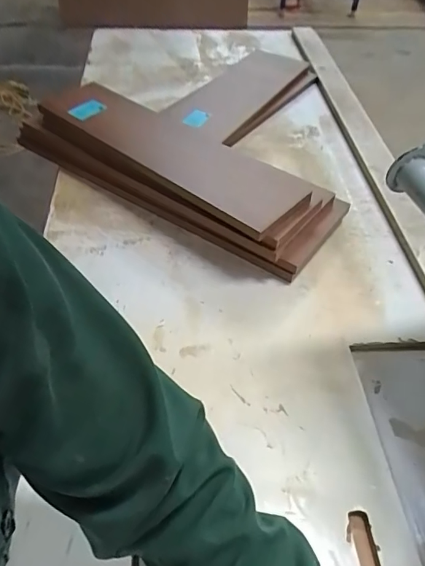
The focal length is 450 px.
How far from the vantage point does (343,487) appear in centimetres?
47.5

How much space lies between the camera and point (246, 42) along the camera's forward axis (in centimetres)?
143.4

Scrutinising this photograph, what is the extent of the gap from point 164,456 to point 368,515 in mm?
287

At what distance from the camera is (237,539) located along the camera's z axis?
0.297 metres

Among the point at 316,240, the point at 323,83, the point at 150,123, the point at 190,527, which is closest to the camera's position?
the point at 190,527

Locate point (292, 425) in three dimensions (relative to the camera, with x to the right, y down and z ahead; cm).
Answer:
(9.2, 16.4, 52.2)

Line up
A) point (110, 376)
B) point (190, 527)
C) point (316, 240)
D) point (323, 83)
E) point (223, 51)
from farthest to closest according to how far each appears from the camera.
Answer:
point (223, 51)
point (323, 83)
point (316, 240)
point (190, 527)
point (110, 376)

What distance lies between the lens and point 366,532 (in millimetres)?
448

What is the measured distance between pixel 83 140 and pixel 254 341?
0.482 m

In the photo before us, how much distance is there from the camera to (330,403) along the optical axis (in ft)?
1.787

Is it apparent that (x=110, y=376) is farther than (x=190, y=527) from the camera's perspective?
No

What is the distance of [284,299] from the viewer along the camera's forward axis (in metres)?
0.655

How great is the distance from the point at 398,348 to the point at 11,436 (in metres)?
0.507

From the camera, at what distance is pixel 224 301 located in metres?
0.644

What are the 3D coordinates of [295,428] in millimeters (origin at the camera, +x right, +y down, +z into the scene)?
(95, 167, 520)

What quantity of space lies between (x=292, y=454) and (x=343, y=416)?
7.9 centimetres

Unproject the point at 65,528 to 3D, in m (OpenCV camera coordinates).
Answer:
(-0.137, 0.228, 0.421)

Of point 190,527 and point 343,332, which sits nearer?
point 190,527

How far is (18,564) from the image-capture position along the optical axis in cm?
40.3

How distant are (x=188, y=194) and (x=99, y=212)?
0.649 feet

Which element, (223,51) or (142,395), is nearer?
(142,395)

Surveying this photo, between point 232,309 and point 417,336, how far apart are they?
0.826ft

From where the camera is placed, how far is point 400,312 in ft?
2.076
